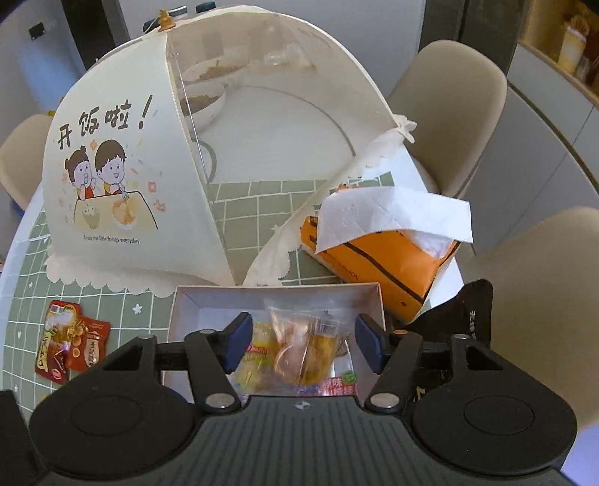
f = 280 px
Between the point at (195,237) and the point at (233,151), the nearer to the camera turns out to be the point at (195,237).
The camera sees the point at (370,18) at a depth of 1170 millimetres.
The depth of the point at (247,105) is 533 millimetres.
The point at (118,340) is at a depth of 287 millimetres.
